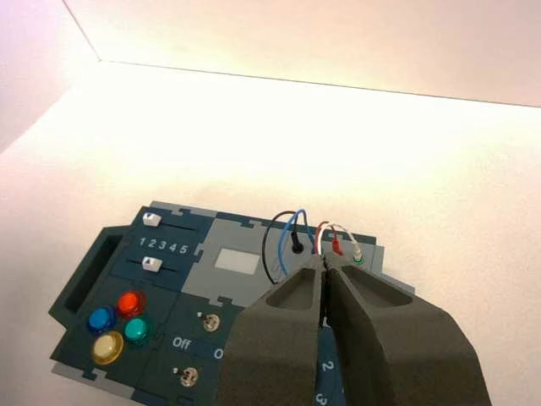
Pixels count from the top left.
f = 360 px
The distance between the camera and pixel column 512, row 247 comes out to 433 mm.
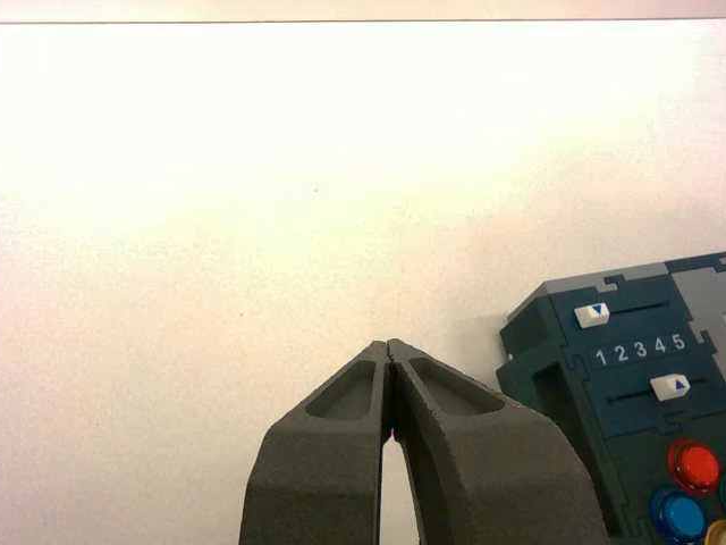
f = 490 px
The distance between the camera and pixel column 19, row 319 comes out to 392 mm.
